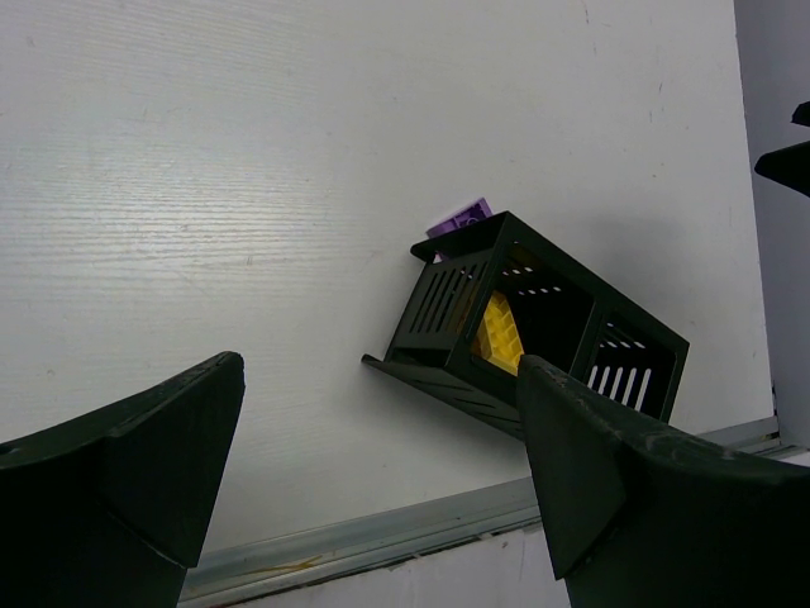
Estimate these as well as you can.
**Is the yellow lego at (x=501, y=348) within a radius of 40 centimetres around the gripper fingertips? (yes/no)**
yes

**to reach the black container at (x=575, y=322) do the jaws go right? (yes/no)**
yes

